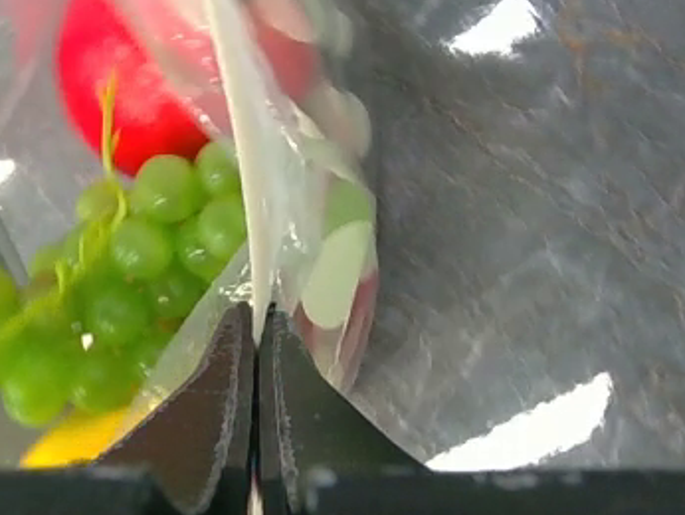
Depth estimate for the spot at pixel 489,18, please.
Its depth is about 0.307 m.
Need depth of the spot at pixel 222,248 from the camera.
It's roughly 0.207 m from the lens.
Is it the spot at pixel 396,512 or the spot at pixel 491,262 that's farther from the camera?
The spot at pixel 491,262 sits farther back.
What's the 3D distance the spot at pixel 622,418 to the spot at pixel 563,317?
~0.043 m
